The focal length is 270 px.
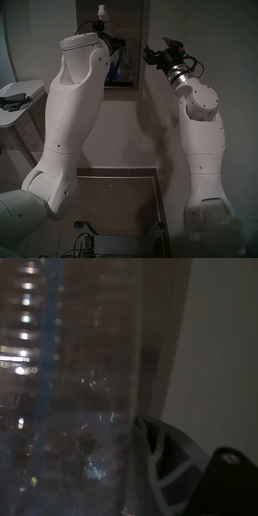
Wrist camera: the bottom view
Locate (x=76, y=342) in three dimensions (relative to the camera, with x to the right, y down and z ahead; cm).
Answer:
(-1.4, -1.3, 7.8)

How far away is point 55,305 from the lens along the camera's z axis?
0.240 feet

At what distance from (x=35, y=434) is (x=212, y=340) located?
348mm

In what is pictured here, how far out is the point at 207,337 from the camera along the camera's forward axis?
0.38 m

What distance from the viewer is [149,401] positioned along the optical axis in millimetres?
376

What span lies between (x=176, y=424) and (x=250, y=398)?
5.14 inches

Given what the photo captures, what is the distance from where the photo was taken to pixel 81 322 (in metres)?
0.08

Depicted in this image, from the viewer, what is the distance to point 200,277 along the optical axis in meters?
0.35

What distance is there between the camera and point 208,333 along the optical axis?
38.2 centimetres

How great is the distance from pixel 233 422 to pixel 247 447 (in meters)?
0.06

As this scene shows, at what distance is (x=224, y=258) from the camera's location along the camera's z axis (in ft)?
1.18

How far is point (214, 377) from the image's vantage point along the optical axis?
40.8 cm

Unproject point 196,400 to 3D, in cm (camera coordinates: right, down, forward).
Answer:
(9.3, 1.8, 40.7)

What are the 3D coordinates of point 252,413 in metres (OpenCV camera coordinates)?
(0.194, 0.043, 0.460)

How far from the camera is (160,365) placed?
0.37 metres
